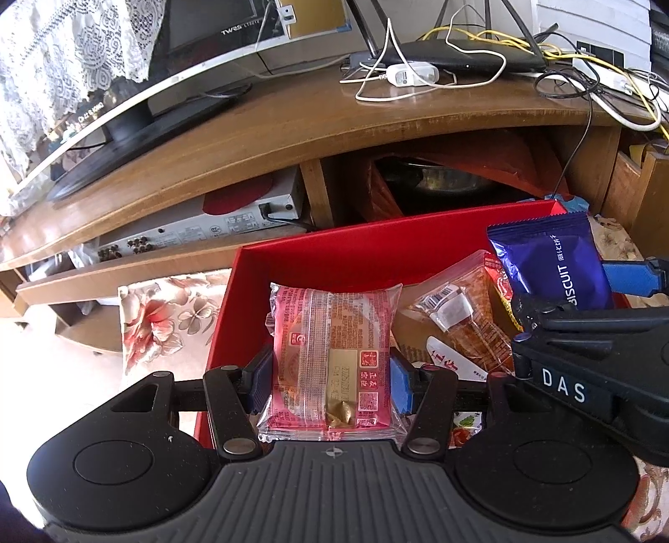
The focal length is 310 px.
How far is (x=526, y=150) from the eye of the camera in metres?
0.341

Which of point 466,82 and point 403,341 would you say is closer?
point 403,341

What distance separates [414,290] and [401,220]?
5.4 cm

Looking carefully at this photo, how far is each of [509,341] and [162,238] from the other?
375 mm

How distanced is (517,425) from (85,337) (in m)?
0.755

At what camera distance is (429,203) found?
0.383 metres

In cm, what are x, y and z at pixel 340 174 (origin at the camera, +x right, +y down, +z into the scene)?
(0.7, -11.6, 32.4)

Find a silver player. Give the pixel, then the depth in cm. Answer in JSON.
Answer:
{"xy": [196, 225], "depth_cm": 32.4}

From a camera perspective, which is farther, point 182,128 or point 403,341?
point 182,128

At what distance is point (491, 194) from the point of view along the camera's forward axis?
0.370m

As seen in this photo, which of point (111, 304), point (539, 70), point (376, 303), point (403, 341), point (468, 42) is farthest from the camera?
point (111, 304)

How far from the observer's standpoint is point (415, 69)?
10.88 inches

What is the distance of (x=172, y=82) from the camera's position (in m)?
0.351

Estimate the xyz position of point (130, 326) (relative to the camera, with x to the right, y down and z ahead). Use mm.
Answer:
(-247, 55, 319)

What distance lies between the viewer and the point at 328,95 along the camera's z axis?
1.027ft

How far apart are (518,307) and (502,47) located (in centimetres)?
42.0

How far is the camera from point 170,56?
1.049ft

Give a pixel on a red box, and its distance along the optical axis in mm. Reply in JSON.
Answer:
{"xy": [334, 250], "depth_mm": 247}

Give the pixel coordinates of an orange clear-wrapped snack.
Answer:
(468, 317)

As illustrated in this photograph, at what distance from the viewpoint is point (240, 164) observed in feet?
0.755
